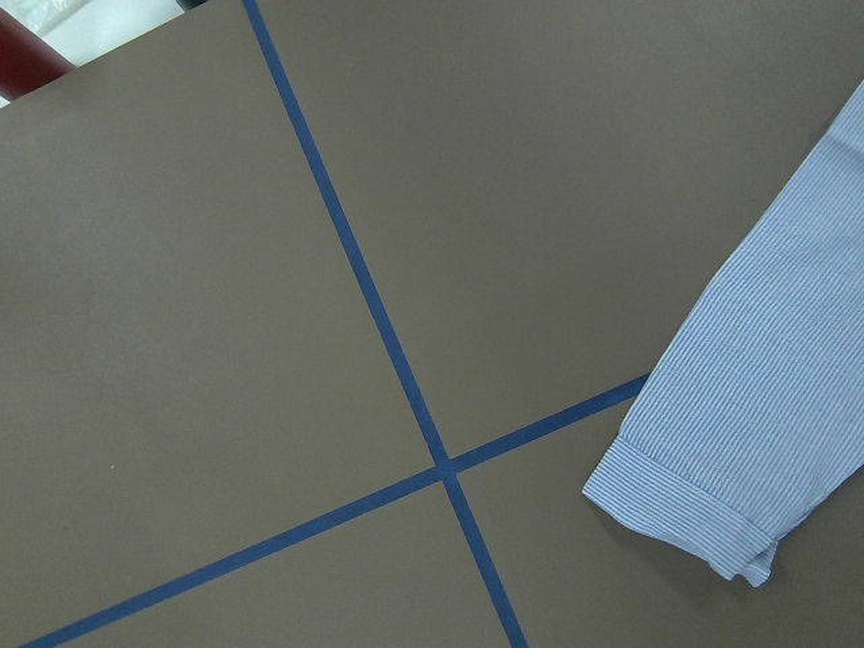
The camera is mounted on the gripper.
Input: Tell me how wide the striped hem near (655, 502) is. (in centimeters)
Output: 3.8 centimeters
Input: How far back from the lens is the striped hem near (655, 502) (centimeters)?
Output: 38.4 centimeters
